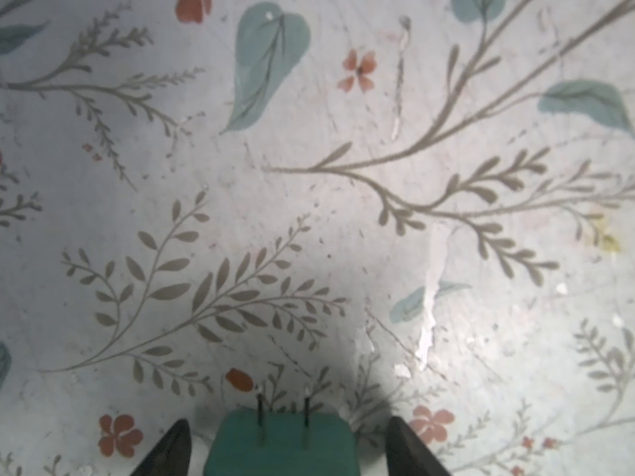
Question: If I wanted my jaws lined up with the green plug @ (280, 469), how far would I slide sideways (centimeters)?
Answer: 0.1 centimetres left

